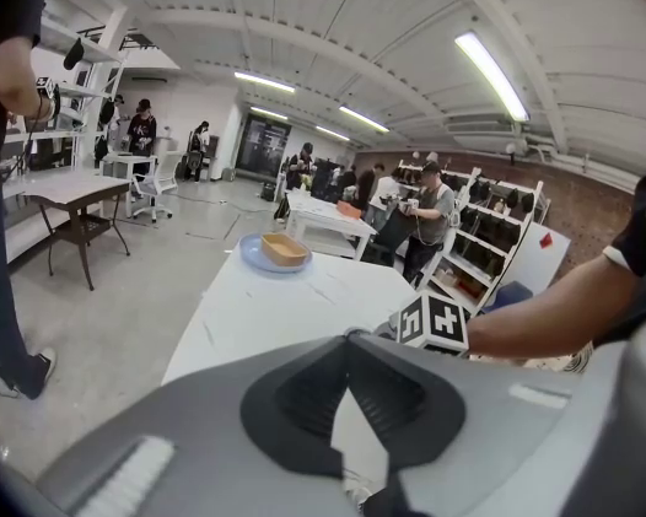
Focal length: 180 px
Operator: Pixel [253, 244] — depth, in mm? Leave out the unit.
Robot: 626
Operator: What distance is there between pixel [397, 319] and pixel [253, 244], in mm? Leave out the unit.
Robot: 529
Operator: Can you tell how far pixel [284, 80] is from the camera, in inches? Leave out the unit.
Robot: 119.5
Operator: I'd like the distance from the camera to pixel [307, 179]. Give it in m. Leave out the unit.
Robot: 2.475
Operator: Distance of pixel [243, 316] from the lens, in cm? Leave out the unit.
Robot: 37.0
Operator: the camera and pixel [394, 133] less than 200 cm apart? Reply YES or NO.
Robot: NO.
